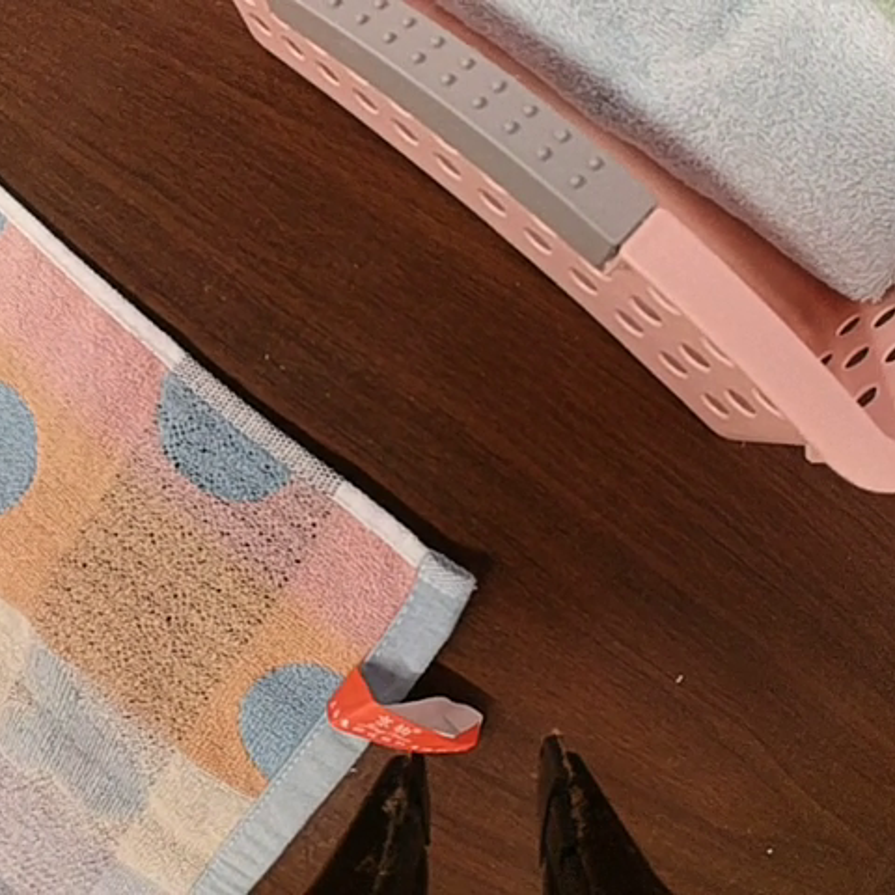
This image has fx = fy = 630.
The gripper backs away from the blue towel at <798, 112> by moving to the left.
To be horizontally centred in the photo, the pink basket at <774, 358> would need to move left.
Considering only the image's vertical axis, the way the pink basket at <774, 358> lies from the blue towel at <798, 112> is down.
